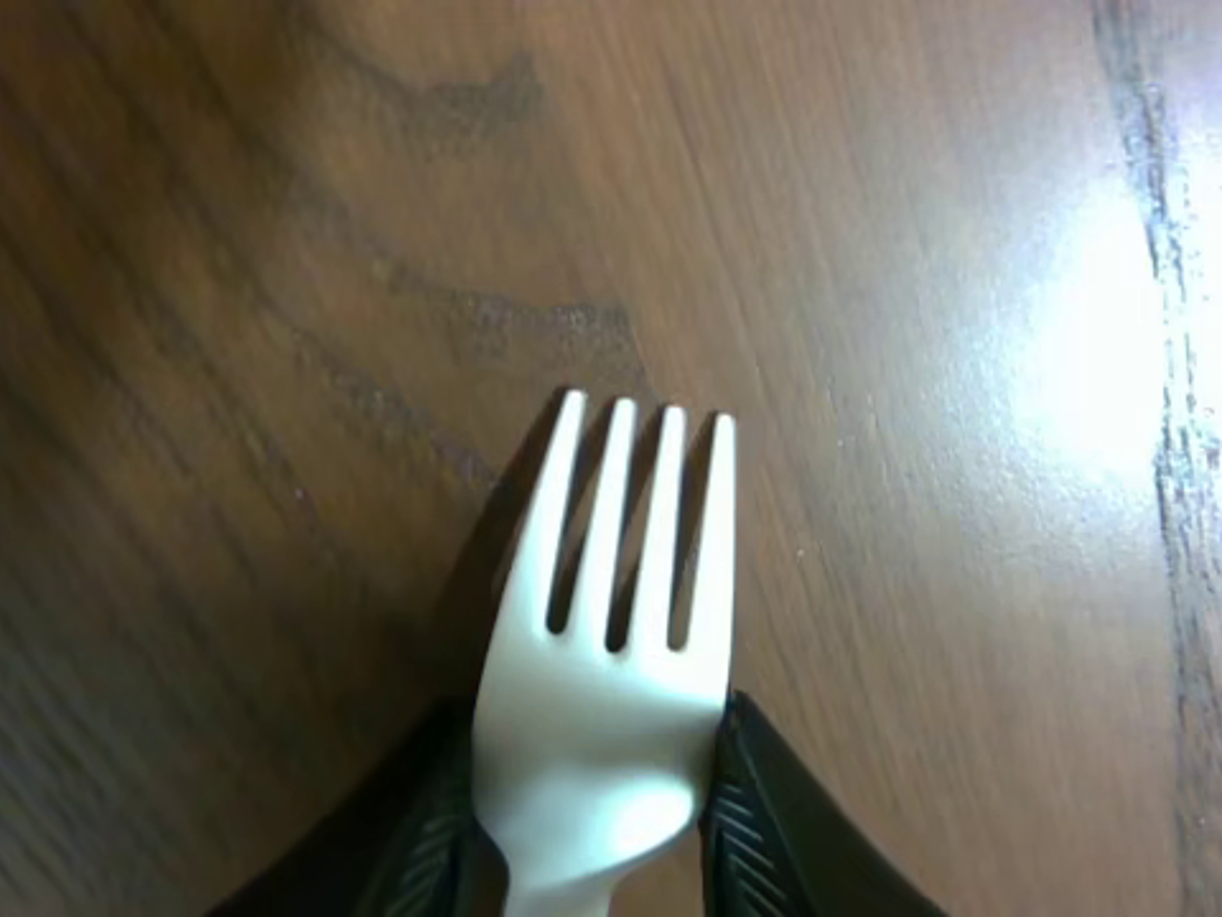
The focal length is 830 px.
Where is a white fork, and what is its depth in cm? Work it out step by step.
Location: (596, 717)
Edges: (491, 645), (727, 684)
Size in the image = √((727 - 491)² + (684 - 645)²) = 239 px
Real size ≈ 2.6 cm
Depth = focal length × real size / size in the image = 830 × 2.6 / 239 = 9.0 cm
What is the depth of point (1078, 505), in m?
0.088
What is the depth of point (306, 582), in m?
0.095
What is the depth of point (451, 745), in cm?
8.7
